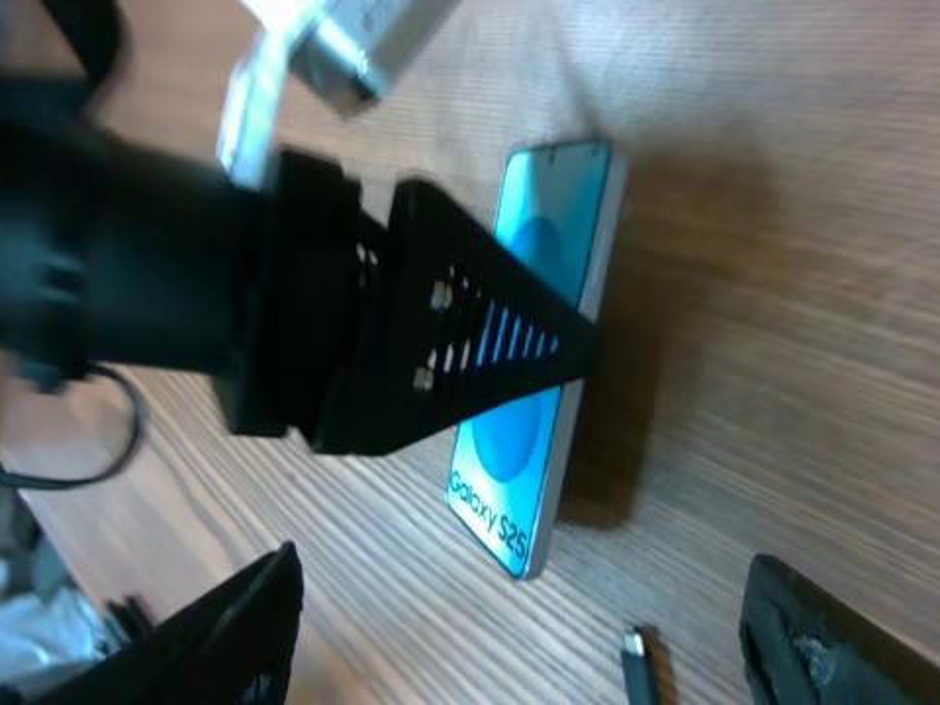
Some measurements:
Relative to my fingers, the phone near column 561, row 194 is on my right.
On the wrist cam picture, the phone near column 561, row 194 is away from where the fingers aim, vertically, by 31 mm up.
